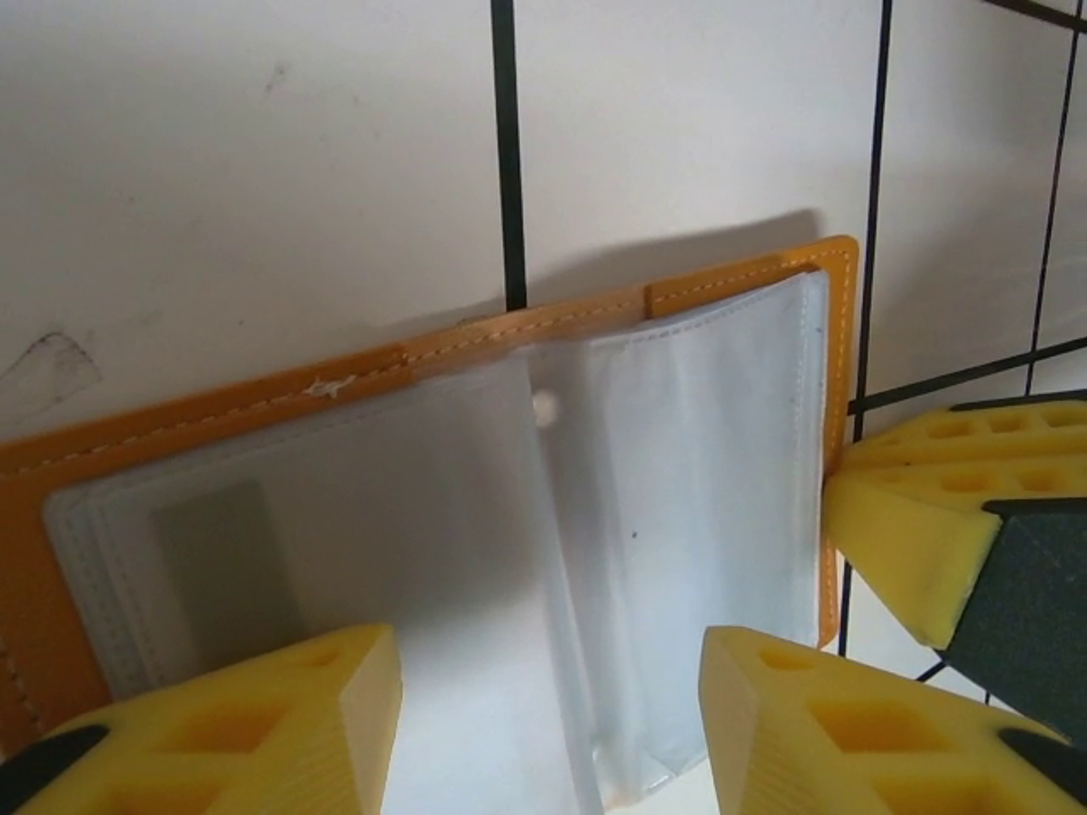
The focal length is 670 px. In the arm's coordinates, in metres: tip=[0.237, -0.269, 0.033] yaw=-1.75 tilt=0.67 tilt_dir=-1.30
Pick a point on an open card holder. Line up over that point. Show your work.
Open card holder: pixel (478, 528)
Spot straight below the gripper: (503, 620)
Error right in the image ≈ -0.004 m
Error up in the image ≈ 0.016 m
Image right, in the arm's axes = (cos(yaw), sin(yaw)) = (cos(-1.75), sin(-1.75)) = (-0.178, -0.984)
Image up, in the arm's axes = (-sin(yaw), cos(yaw)) = (0.984, -0.178)
Move = error right * image right + error up * image up = -0.004 * (-0.178, -0.984) + 0.016 * (0.984, -0.178) = (0.016, 0.001) m
New position = tip + move = (0.237, -0.269) + (0.016, 0.001) = (0.253, -0.268) m
Distance to move = sqrt(0.016^2 + 0.001^2) = 0.016 m
Already lined up (within 0.02 m)? 0.016 < 0.02, so yes
